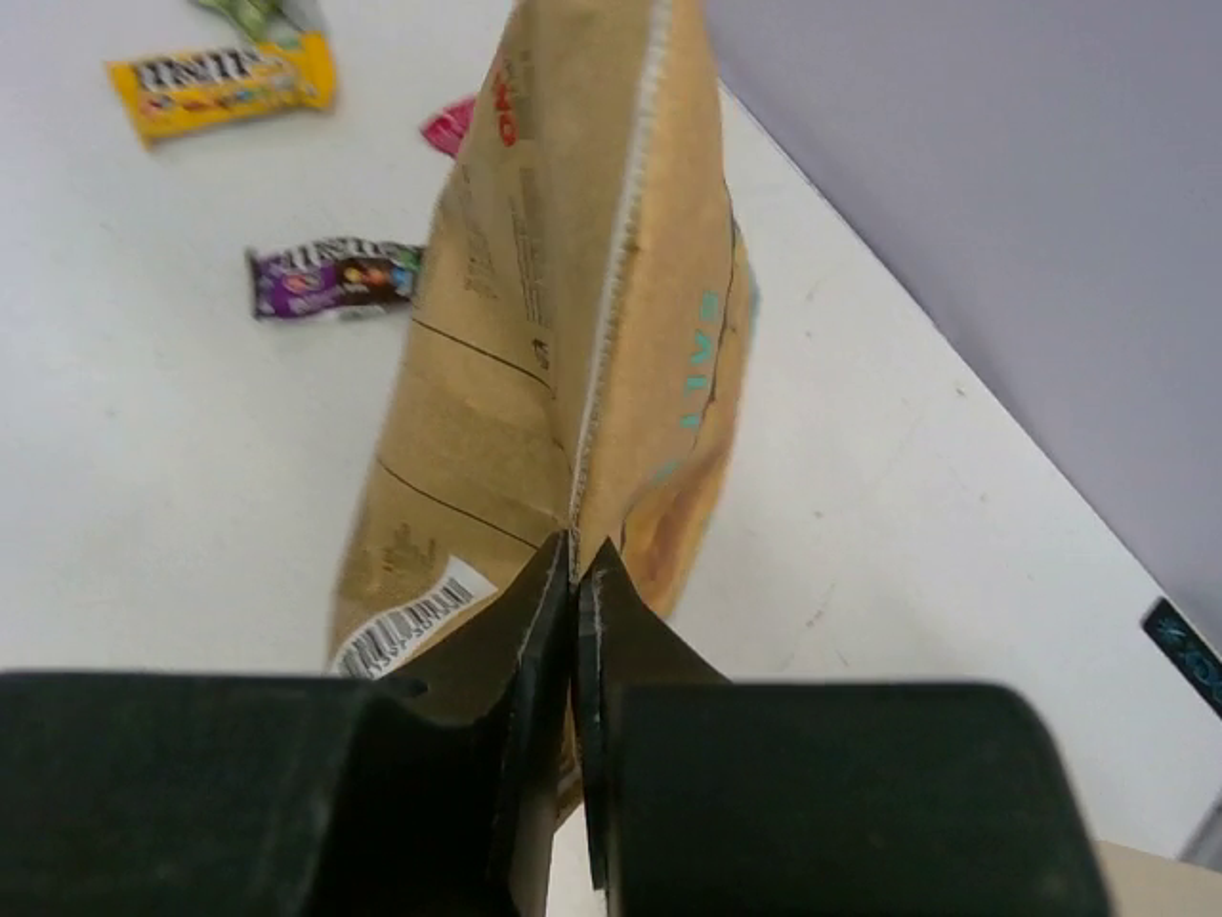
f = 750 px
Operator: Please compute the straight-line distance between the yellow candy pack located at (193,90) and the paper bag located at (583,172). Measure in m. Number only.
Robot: 0.495
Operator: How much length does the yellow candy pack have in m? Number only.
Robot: 0.133
